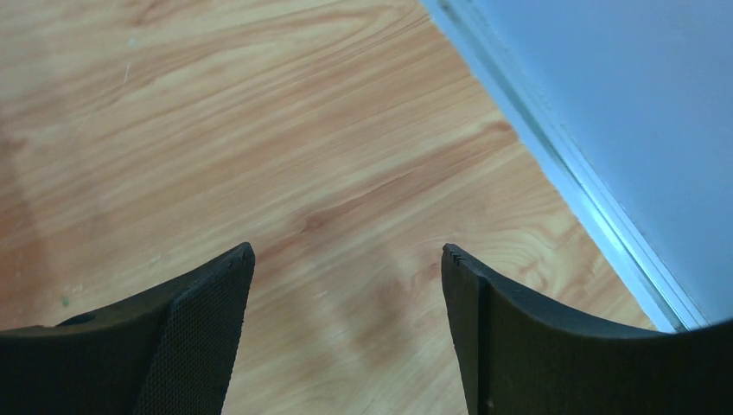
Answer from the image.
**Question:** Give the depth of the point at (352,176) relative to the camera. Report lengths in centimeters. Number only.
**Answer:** 21.7

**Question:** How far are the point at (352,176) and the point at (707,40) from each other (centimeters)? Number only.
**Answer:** 21.3

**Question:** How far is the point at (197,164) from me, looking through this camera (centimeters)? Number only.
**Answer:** 20.4

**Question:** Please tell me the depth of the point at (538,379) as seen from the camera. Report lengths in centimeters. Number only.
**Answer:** 6.8

